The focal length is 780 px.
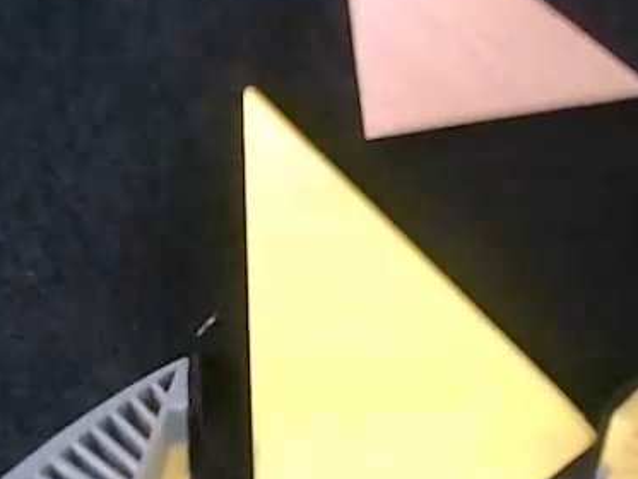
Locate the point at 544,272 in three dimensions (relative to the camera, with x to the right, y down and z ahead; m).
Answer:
(0.030, 0.005, 0.109)

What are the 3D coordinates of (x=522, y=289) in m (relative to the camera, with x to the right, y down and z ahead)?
(0.027, 0.007, 0.109)

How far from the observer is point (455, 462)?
11.3cm

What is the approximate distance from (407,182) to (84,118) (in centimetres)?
4.4

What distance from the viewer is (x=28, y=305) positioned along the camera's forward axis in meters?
0.108

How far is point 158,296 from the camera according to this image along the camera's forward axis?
109 mm

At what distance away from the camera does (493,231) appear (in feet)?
0.351

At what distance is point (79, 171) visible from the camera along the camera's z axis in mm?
104

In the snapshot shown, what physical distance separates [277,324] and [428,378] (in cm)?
2.2

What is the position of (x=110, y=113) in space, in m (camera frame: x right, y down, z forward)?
(-0.028, -0.017, 0.102)

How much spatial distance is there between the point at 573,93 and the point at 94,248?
6.6 centimetres

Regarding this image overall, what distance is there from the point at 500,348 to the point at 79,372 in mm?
60

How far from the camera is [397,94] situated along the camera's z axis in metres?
0.102

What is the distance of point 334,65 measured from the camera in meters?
0.101

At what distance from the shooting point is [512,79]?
4.02 inches

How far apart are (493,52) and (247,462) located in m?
0.066

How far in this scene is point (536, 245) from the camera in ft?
0.354
